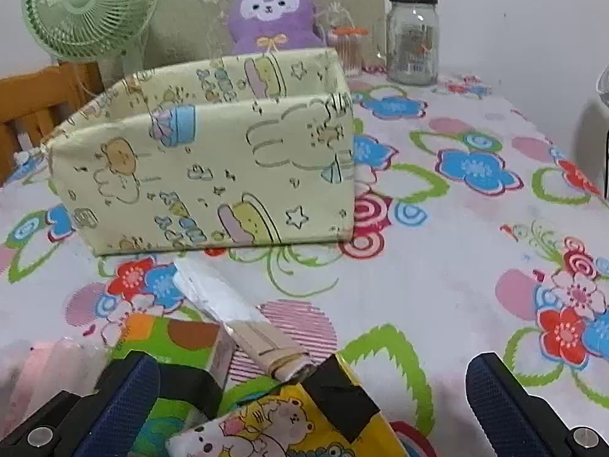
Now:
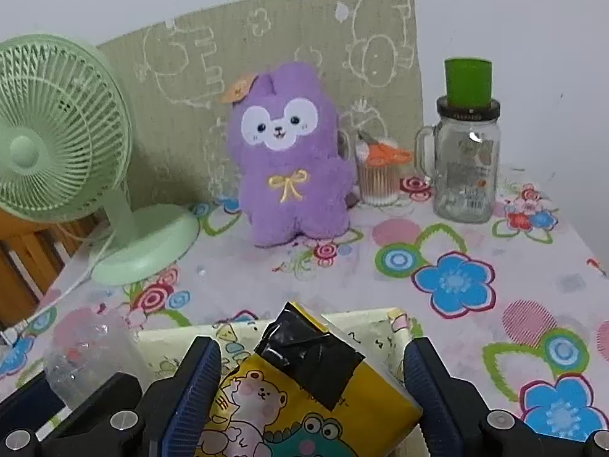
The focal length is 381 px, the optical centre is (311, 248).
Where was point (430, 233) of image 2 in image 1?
[381, 88]
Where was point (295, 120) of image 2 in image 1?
[281, 3]
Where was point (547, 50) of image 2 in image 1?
out of view
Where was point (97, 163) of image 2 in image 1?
[132, 10]
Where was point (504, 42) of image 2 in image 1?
out of view
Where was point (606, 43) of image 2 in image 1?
out of view
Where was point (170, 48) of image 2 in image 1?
out of view
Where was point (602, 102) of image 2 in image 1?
[544, 26]
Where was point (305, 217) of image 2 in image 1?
hidden
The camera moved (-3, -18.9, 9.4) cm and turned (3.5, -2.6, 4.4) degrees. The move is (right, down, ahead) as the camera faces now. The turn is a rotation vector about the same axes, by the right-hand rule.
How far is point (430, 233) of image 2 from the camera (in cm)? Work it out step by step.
Same point in image 1: (381, 88)
Lens distortion: too large to triangulate
Depth by eye ≈ 42.1 cm
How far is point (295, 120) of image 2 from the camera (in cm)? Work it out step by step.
Same point in image 1: (281, 3)
Lens distortion: too large to triangulate
Depth by eye ≈ 41.5 cm
